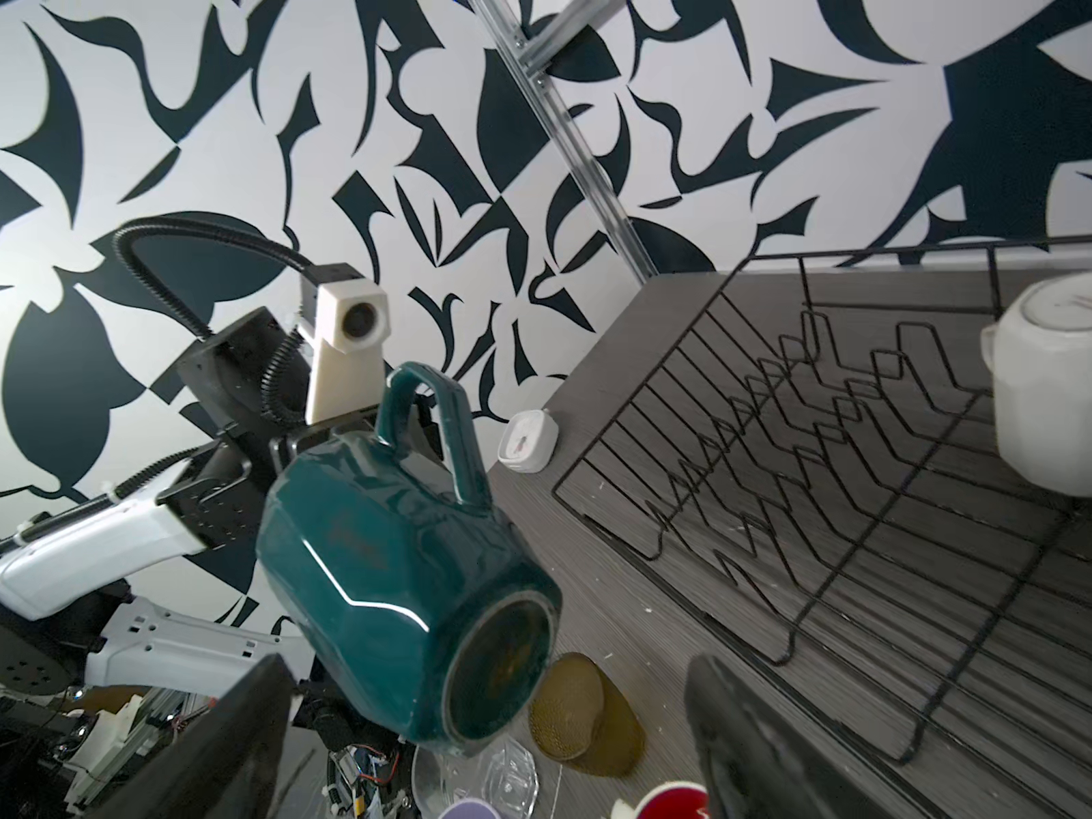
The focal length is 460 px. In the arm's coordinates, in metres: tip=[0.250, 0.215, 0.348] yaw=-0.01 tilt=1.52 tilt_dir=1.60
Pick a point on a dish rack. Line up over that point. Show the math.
Dish rack: at (949, 607)
Spot straight below the gripper: below the image
Gap right in the image ≈ 0.142 m
Gap up in the image ≈ 0.145 m
Image right, in the arm's axes = (cos(yaw), sin(yaw)) = (cos(-0.01), sin(-0.01)) = (1.000, -0.010)
Image up, in the arm's axes = (-sin(yaw), cos(yaw)) = (0.010, 1.000)
Move = gap right * image right + gap up * image up = 0.142 * (1.000, -0.010) + 0.145 * (0.010, 1.000) = (0.143, 0.144) m
New position = tip + move = (0.250, 0.215) + (0.143, 0.144) = (0.393, 0.359) m
Distance to move = sqrt(0.143^2 + 0.144^2) = 0.203 m
Lined up already (within 0.02 m)? 0.203 >= 0.02, so no
